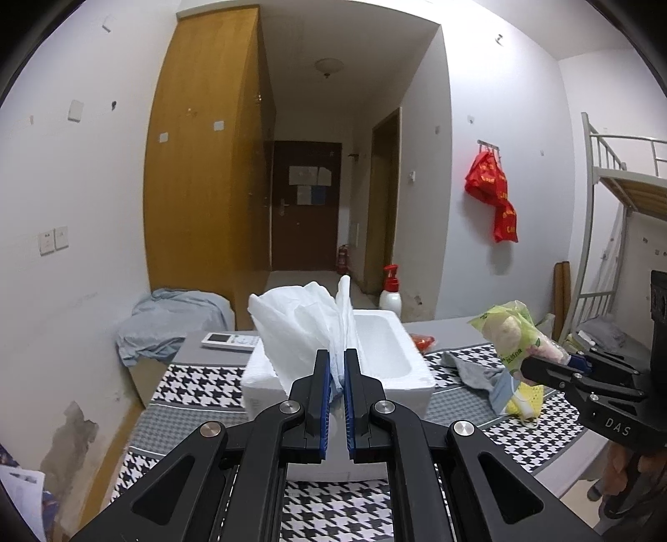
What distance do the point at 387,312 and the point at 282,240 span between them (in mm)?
3728

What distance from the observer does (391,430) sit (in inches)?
2.56

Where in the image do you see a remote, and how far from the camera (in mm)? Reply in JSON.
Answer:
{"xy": [231, 341], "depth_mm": 540}

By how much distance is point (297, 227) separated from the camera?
3.875m

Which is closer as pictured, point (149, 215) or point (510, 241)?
point (149, 215)

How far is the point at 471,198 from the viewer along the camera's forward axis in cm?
139.1

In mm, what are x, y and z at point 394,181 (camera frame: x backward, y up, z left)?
(-2210, 1015, -557)

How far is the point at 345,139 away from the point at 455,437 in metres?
4.217

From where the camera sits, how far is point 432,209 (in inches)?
62.96

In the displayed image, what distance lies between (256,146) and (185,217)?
111.6 centimetres

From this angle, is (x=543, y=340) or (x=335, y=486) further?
(x=335, y=486)

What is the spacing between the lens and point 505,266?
1.594 meters

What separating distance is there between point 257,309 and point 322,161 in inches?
157.05

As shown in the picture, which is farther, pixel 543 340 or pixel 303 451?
pixel 543 340

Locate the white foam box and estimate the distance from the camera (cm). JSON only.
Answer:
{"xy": [388, 355], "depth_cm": 30.3}

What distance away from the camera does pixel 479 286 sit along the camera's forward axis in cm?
160.7

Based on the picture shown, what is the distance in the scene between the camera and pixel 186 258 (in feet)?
4.399

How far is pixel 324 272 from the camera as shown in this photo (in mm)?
3976

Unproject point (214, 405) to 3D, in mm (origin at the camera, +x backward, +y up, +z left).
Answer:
(-365, -194, 202)
